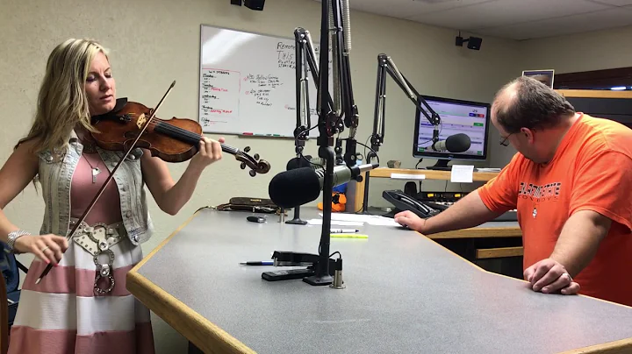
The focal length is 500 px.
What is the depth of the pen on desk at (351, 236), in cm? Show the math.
Opposite edges: (330, 235), (368, 236)
Actual size parallel to the image plane ≈ 13.4 cm
Apparent size = √((368 - 330)² + (236 - 235)²) = 38 px
Distance from the camera = focal length × actual size / apparent size = 500 × 13.4 / 38 = 176.3 cm
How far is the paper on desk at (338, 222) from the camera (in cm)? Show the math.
Opposite edges: (306, 221), (363, 223)
Actual size parallel to the image plane ≈ 24.1 cm
Apparent size = √((363 - 306)² + (223 - 221)²) = 57 px
Distance from the camera = focal length × actual size / apparent size = 500 × 24.1 / 57 = 211.4 cm
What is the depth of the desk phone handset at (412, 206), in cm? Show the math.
Opposite edges: (382, 193), (437, 213)
Actual size parallel to the image plane ≈ 28.7 cm
Apparent size = √((437 - 382)² + (213 - 193)²) = 59 px
Distance from the camera = focal length × actual size / apparent size = 500 × 28.7 / 59 = 243.2 cm
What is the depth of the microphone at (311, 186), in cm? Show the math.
Opposite edges: (268, 188), (378, 165)
Actual size parallel to the image plane ≈ 23.5 cm
Apparent size = √((378 - 268)² + (188 - 165)²) = 112 px
Distance from the camera = focal length × actual size / apparent size = 500 × 23.5 / 112 = 104.9 cm
